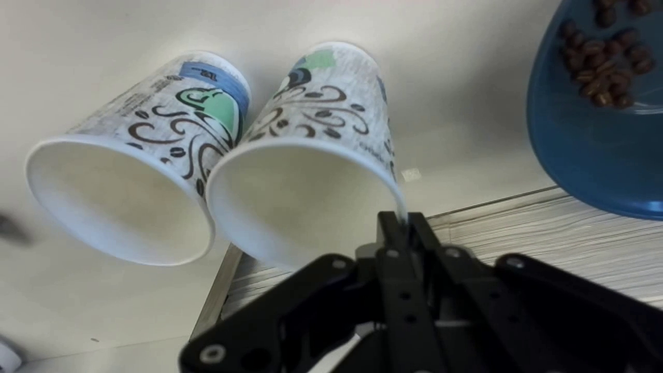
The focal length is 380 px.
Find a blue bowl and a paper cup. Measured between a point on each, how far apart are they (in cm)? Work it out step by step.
Blue bowl: pixel (597, 145), depth ≈ 22.4 cm
Paper cup: pixel (118, 174), depth ≈ 21.6 cm
Gap in the image plane ≈ 27.9 cm
Depth gap = 22.4 - 21.6 = 0.8 cm
Distance = sqrt(gap in the image plane^2 + depth gap^2) = sqrt(27.9^2 + 0.8^2) = 27.9 cm
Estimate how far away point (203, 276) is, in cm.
44.5
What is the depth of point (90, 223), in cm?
20.6
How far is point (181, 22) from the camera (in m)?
0.23
